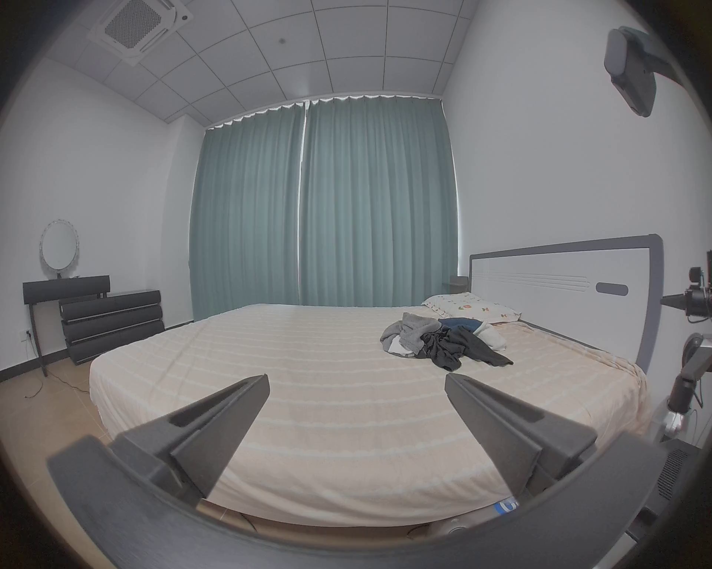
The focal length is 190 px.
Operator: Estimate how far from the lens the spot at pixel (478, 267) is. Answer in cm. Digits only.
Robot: 142.0
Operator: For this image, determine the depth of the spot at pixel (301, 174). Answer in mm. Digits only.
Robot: 1909
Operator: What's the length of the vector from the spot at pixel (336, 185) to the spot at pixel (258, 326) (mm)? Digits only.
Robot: 1603
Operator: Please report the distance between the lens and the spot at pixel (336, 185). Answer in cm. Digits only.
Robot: 190.3
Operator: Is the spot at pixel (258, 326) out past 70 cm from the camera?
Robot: yep
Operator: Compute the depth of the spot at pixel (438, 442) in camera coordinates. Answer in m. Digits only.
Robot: 0.284
